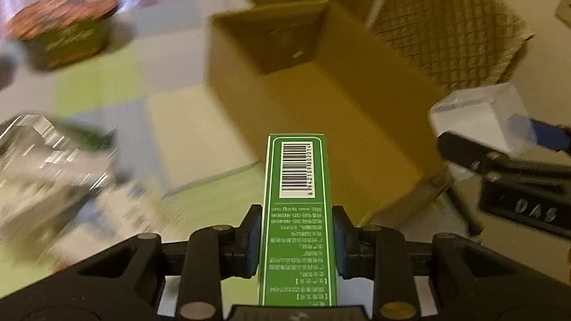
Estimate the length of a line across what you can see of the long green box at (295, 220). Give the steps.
Physical size: about 2.7 cm
Endpoints: (263, 220), (331, 220)
Size in the image = 331 - 263 = 68 px
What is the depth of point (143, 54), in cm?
54.3
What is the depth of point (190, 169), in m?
0.411
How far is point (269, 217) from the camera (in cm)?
13.4
